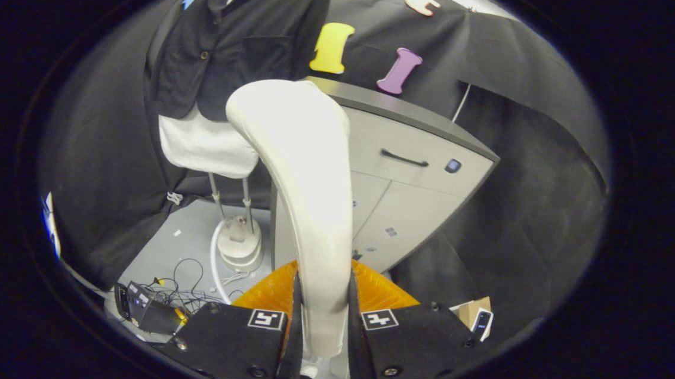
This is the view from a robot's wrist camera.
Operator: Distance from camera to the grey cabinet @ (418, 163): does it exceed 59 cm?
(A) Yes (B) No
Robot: (B)
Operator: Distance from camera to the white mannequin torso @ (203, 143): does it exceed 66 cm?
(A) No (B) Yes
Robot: (A)
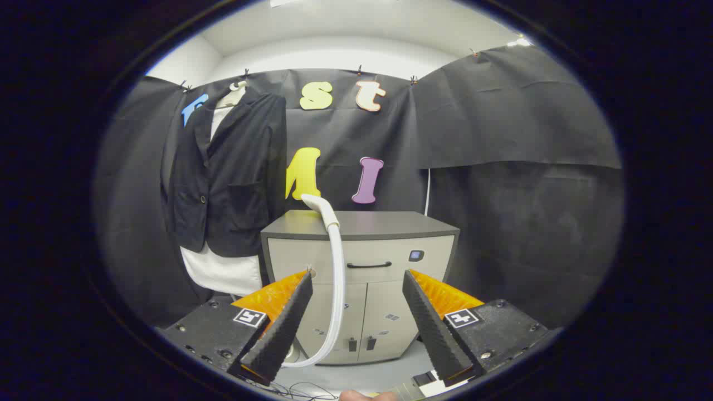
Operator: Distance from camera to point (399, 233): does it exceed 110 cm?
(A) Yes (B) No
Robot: (B)
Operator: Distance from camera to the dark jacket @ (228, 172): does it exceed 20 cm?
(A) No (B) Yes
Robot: (B)
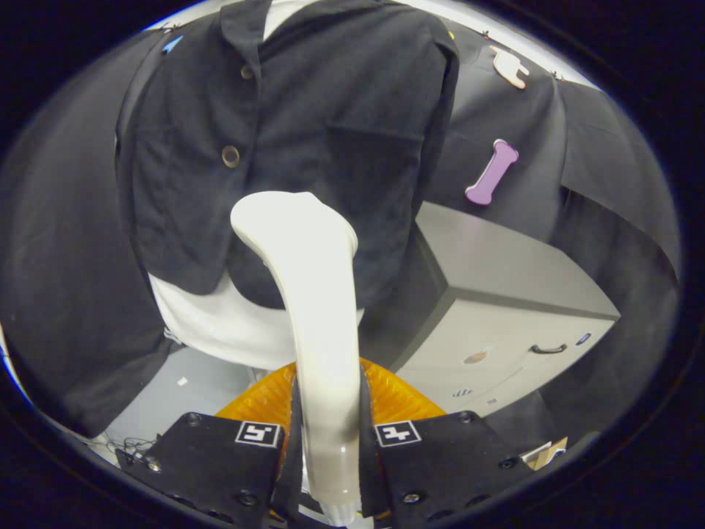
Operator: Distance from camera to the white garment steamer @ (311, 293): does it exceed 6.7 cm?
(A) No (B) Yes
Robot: (B)
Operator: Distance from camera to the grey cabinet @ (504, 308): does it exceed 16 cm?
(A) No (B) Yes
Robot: (B)
